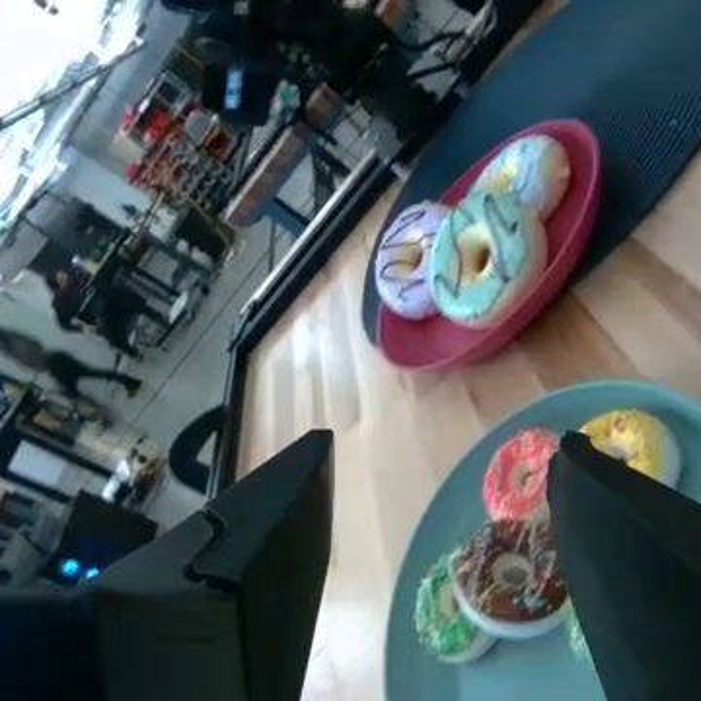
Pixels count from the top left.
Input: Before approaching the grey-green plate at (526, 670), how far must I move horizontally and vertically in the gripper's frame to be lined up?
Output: It's 1.7 in to the right and 5.9 in down in the gripper's frame.
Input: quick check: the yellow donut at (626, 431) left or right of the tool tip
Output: Hmm, right.
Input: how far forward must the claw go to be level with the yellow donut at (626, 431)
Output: 5.2 in in the pointing direction.
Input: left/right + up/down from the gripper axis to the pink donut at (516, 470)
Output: The sideways and vertical offset from the gripper's axis to the pink donut at (516, 470) is 1.8 in to the right and 3.7 in down.
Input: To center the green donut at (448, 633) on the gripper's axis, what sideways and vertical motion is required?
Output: The alignment correction needed for the green donut at (448, 633) in the gripper's frame is 0.5 in to the right and 5.9 in down.
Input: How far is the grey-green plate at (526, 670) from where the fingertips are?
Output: 7.3 in.
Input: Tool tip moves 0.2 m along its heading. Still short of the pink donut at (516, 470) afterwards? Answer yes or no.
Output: no
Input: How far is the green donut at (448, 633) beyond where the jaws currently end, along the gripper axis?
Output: Approximately 4.7 in.
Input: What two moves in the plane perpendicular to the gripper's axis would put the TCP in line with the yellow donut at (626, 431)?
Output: The alignment correction needed for the yellow donut at (626, 431) in the gripper frame is 3.3 in to the right and 2.3 in down.
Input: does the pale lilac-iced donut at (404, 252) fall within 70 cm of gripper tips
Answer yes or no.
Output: yes
